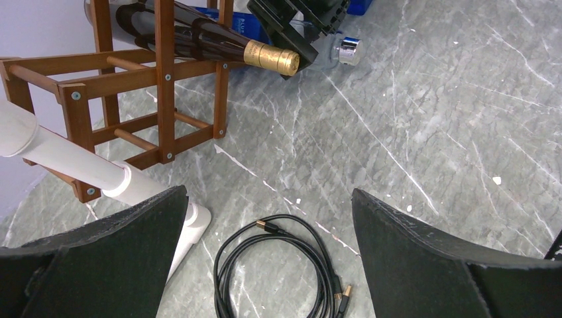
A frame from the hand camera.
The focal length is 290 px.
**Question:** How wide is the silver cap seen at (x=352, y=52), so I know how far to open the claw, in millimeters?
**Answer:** My estimate is 32 millimeters.

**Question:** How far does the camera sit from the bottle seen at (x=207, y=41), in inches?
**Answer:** That's 14.3 inches.

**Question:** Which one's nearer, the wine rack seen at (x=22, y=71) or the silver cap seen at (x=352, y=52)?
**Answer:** the wine rack

